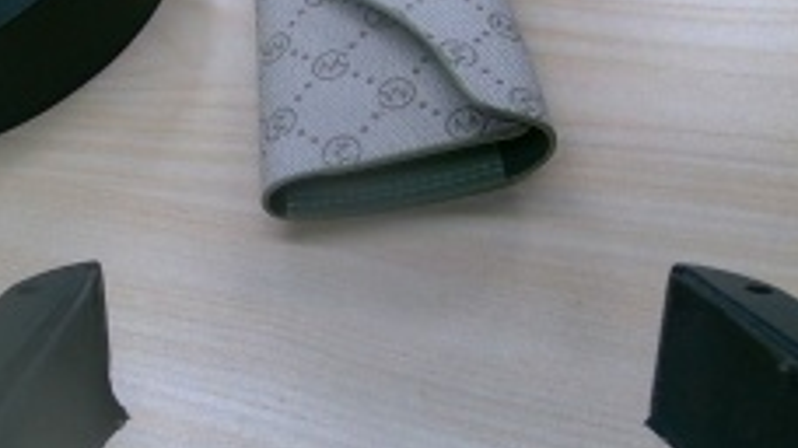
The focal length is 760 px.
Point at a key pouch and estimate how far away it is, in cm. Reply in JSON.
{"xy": [397, 36], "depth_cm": 17.4}
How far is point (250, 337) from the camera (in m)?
0.167
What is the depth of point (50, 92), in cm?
21.5
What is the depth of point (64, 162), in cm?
20.5
